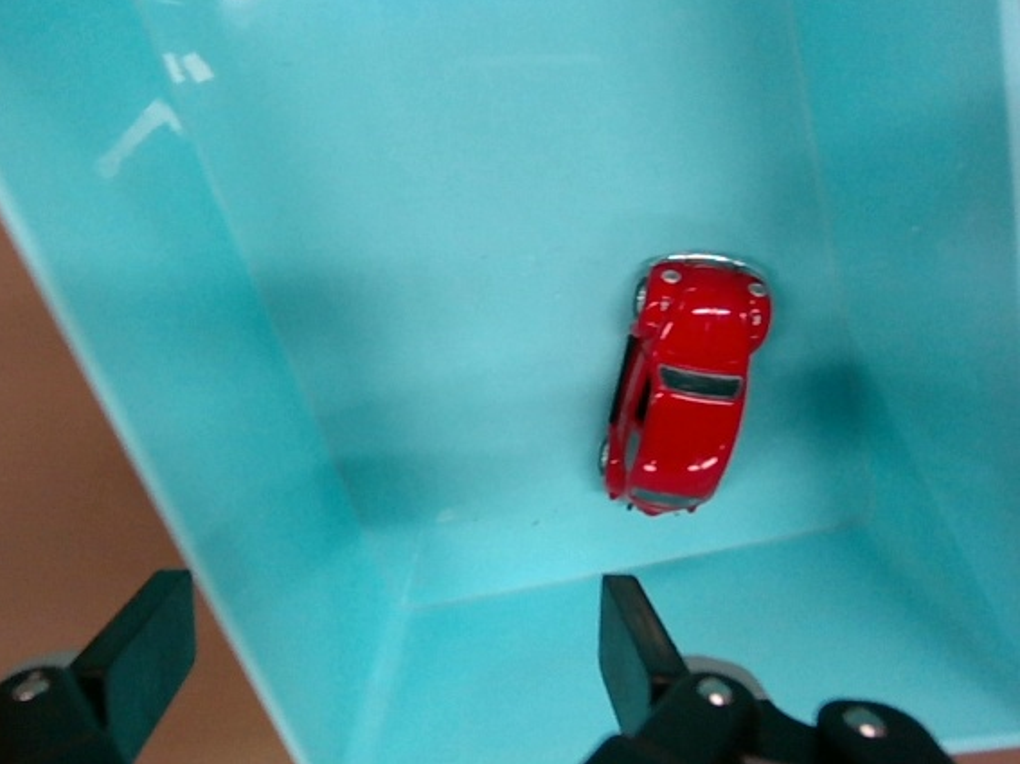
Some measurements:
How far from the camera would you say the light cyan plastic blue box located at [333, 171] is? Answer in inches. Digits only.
10.6
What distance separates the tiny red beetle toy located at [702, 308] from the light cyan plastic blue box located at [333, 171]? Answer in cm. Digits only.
14.7
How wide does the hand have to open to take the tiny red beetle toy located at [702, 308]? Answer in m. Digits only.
0.046
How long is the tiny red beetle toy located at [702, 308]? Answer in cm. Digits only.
10.2
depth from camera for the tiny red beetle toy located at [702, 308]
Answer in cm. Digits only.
24.9
